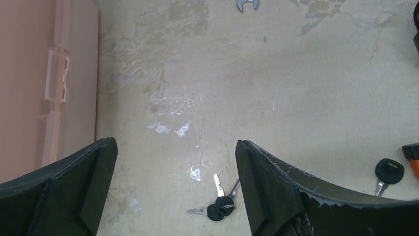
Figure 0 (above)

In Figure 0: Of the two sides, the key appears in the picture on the right.
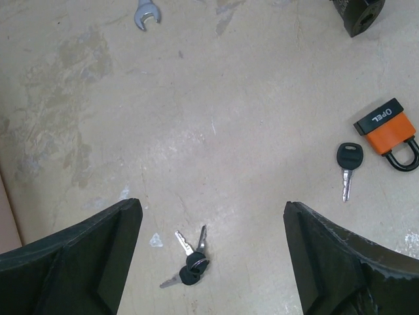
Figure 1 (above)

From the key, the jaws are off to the left as seen in the photo.
